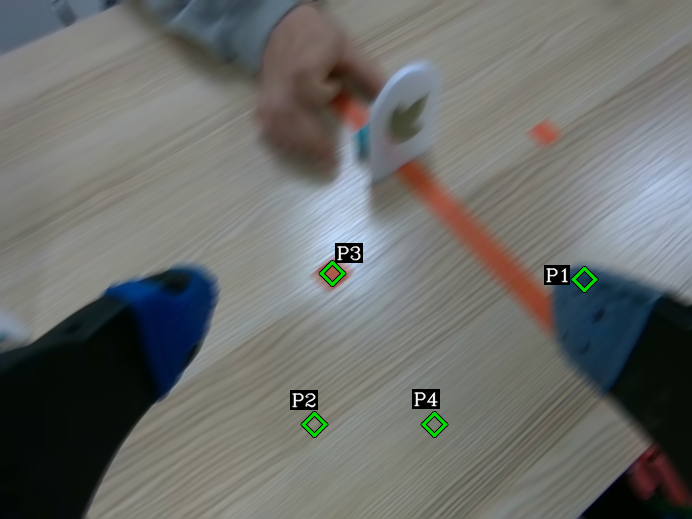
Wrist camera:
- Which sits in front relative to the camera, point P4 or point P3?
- point P4
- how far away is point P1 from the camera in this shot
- 9.3 cm
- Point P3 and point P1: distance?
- 22.5 cm
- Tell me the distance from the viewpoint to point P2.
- 26.7 cm
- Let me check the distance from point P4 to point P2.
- 7.5 cm
